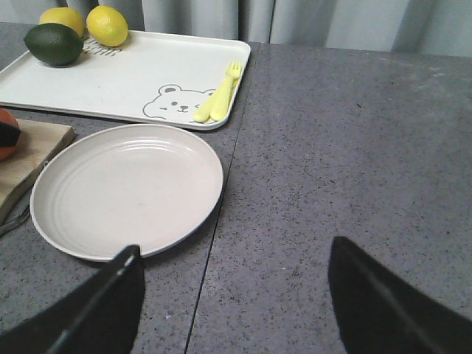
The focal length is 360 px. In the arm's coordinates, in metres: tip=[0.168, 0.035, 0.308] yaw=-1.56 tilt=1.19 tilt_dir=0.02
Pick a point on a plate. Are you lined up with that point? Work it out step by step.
Plate: at (125, 192)
Going straight down, the gripper lands: below the image
Offset right in the image: about -0.133 m
Offset up in the image: about 0.223 m
Image right, in the arm's axes = (cos(yaw), sin(yaw)) = (cos(-1.56), sin(-1.56)) = (0.011, -1.000)
Image up, in the arm's axes = (-sin(yaw), cos(yaw)) = (1.000, 0.011)
Move = offset right * image right + offset up * image up = -0.133 * (0.011, -1.000) + 0.223 * (1.000, 0.011) = (0.222, 0.135) m
Goal = tip + move = (0.168, 0.035) + (0.222, 0.135) = (0.390, 0.170) m
Length of the move = sqrt(0.222^2 + 0.135^2) = 0.260 m
Lined up (within 0.02 m)? 0.260 >= 0.02, so no
